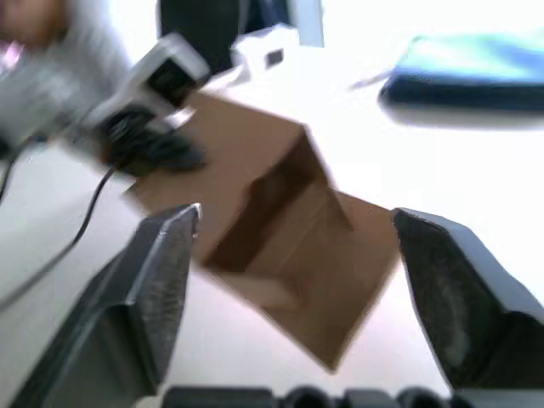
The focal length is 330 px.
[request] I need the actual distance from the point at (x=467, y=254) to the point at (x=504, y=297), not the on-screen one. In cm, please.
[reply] 1 centimetre.
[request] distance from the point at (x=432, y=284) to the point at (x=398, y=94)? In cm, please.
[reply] 41 centimetres.
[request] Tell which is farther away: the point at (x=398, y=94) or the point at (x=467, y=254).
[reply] The point at (x=398, y=94).
